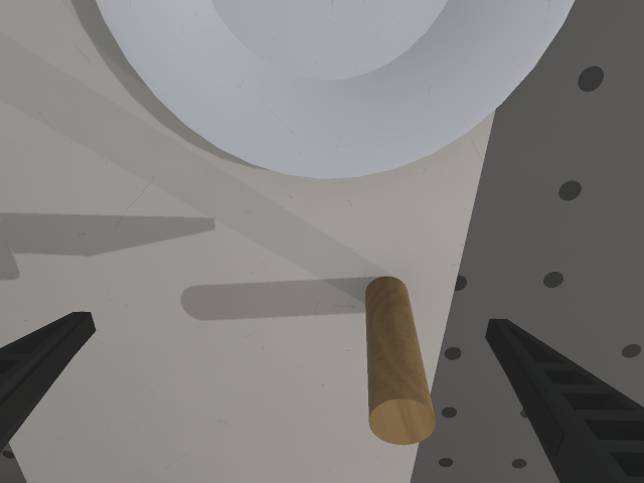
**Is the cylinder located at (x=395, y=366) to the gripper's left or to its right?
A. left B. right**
B.

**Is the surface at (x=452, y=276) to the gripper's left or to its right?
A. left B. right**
B.

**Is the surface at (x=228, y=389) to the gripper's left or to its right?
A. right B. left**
B.

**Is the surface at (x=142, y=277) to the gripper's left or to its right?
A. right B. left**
B.

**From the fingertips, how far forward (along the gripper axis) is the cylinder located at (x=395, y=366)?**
24 millimeters.

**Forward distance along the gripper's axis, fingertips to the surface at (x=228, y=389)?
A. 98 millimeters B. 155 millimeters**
A.

